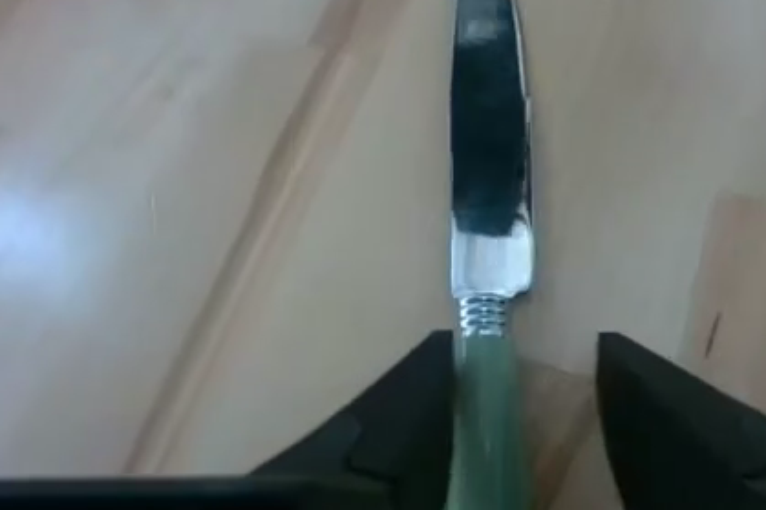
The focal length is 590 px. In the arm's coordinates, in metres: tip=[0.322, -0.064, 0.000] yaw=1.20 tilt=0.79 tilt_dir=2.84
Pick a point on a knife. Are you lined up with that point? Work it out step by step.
Knife: pixel (490, 265)
Going straight down, the gripper lands at: (527, 368)
Offset right in the image ≈ -0.007 m
Offset up in the image ≈ 0.020 m
Image right, in the arm's axes = (cos(yaw), sin(yaw)) = (cos(1.20), sin(1.20)) = (0.362, 0.932)
Image up, in the arm's axes = (-sin(yaw), cos(yaw)) = (-0.932, 0.362)
Move = offset right · image right + offset up · image up = -0.007 · (0.362, 0.932) + 0.020 · (-0.932, 0.362) = (-0.021, 0.001) m
New position = tip + move = (0.322, -0.064) + (-0.021, 0.001) = (0.301, -0.063) m
Length of the move = √((-0.021)² + 0.001²) = 0.021 m
Lined up (within 0.02 m)? 0.021 ≥ 0.02, so no
